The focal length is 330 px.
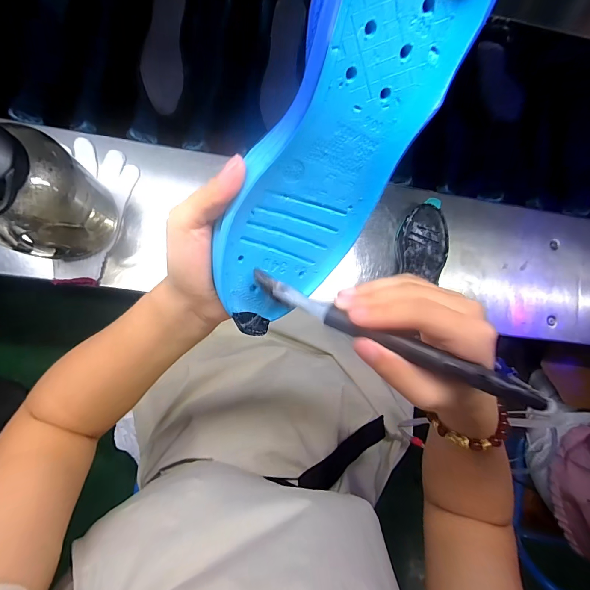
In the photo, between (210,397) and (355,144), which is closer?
(355,144)

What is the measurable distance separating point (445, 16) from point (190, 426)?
43.7 centimetres

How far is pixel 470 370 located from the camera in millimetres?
185

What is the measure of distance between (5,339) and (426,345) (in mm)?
1541

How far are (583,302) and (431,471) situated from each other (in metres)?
0.546

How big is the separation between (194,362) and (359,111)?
15.55 inches

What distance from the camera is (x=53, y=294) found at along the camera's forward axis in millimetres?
1312

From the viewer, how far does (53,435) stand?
0.251 metres

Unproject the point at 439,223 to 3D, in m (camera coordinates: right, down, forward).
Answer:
(0.246, -0.122, 0.565)

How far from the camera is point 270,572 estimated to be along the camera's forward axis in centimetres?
18.7

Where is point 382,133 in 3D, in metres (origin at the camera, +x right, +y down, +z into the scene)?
(0.050, -0.093, 0.191)

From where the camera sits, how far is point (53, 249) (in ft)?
1.493

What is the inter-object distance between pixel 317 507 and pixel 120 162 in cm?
53.0

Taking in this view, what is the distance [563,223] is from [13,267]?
946 millimetres

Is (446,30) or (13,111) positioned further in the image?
(13,111)

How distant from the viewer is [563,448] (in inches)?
27.20

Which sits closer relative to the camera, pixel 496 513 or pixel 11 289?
pixel 496 513

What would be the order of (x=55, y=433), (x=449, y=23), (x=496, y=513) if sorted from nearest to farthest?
1. (x=449, y=23)
2. (x=55, y=433)
3. (x=496, y=513)

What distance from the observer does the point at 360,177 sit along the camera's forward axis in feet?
0.685

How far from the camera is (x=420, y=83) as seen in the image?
17.6 centimetres

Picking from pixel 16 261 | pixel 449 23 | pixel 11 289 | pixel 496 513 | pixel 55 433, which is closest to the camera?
pixel 449 23

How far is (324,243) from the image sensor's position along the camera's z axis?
9.28 inches

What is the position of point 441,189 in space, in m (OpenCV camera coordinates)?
(0.283, -0.205, 0.644)
